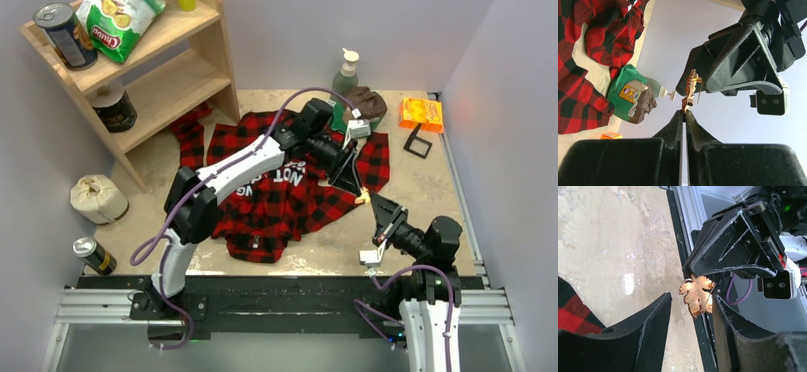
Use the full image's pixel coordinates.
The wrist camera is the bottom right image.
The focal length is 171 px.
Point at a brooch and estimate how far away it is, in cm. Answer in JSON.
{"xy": [696, 293], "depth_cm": 16.1}
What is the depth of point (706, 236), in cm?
18.0
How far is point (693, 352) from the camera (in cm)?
37.2
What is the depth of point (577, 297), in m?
0.276
